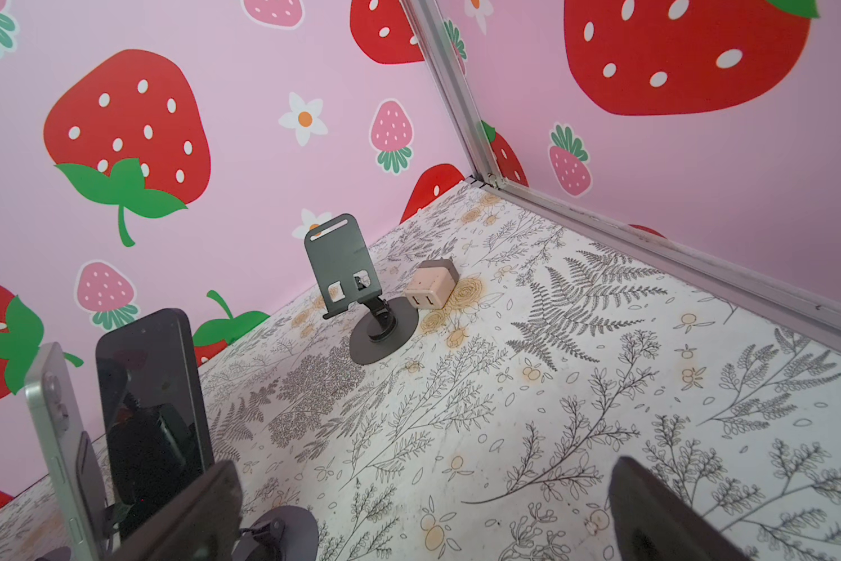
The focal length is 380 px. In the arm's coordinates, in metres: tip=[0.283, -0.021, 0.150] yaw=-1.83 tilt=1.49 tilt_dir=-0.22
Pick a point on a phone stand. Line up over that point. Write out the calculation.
Phone stand: at (336, 247)
Going straight down, the gripper lands: below the image
Gap right in the image ≈ -0.110 m
Gap up in the image ≈ 0.265 m
Image right, in the arm's axes = (cos(yaw), sin(yaw)) = (cos(-1.83), sin(-1.83)) = (-0.256, -0.967)
Image up, in the arm's axes = (-sin(yaw), cos(yaw)) = (0.967, -0.256)
Move = gap right × image right + gap up × image up = -0.110 × (-0.256, -0.967) + 0.265 × (0.967, -0.256) = (0.284, 0.039) m
Goal = tip + move = (0.283, -0.021) + (0.284, 0.039) = (0.567, 0.018) m
Length of the move = √(0.284² + 0.039²) = 0.287 m
Lined up before moving (within 0.02 m)? 0.287 ≥ 0.02, so no
